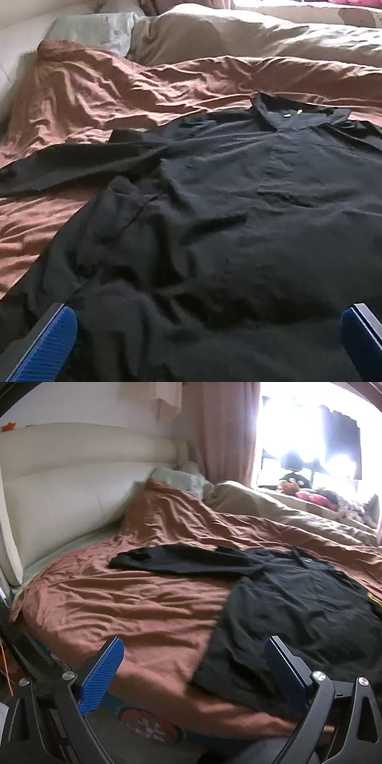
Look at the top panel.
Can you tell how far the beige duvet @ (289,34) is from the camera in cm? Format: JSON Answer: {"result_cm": 109.3}
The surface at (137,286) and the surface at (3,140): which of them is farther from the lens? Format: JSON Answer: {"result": "surface at (3,140)"}
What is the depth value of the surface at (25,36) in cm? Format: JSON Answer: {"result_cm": 119.4}
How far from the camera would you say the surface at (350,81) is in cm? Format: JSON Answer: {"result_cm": 82.2}
